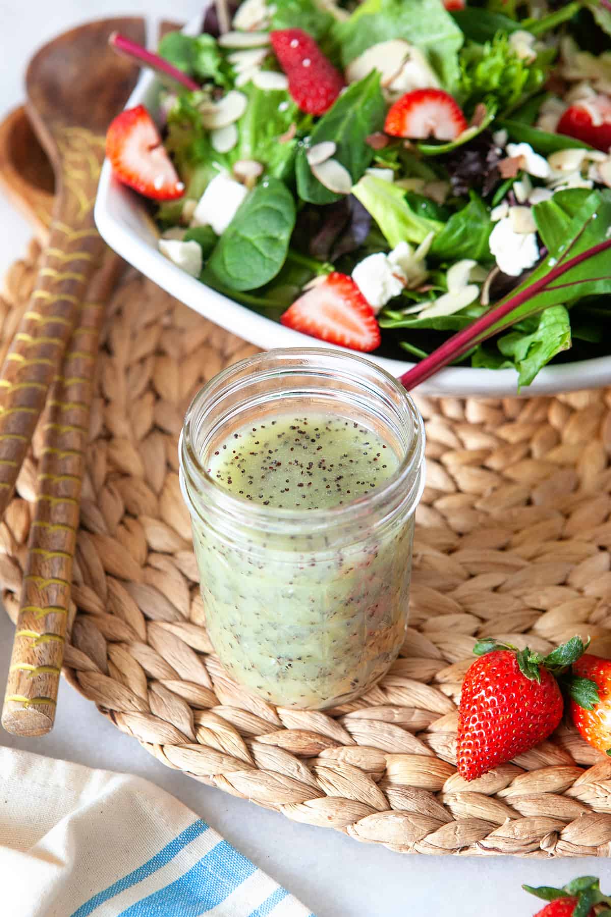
Query: Need depth of the crumbled feta cheese near (219, 203) from the camera. [centimeters]
Result: 58.5 cm
Query: How far away from the viewer does the glass mason jar sit (centimeters)?
Result: 45.1 cm
Query: Which is the far one, the green salad dressing near (314, 585) or the sliced strawberry near (335, 315)?
Result: the sliced strawberry
Query: For this image, is the whole red strawberry near (508, 702) less than 30 cm away from the camera? Write 1 for yes and 0 for no.
Result: 0
